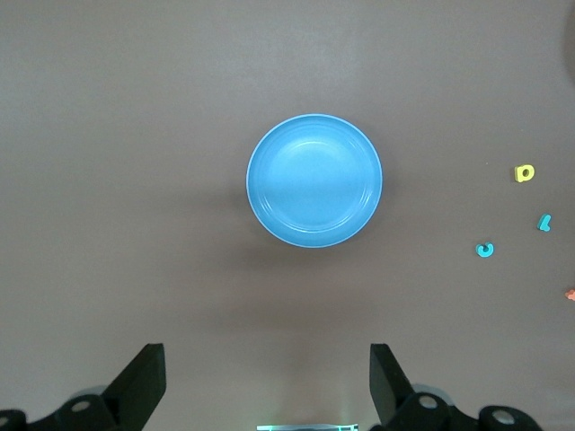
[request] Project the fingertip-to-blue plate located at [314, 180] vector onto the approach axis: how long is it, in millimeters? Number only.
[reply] 367
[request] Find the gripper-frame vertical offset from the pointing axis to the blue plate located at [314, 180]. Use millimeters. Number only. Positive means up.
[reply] +89
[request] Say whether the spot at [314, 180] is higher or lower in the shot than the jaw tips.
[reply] higher
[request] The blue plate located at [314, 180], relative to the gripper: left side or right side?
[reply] right
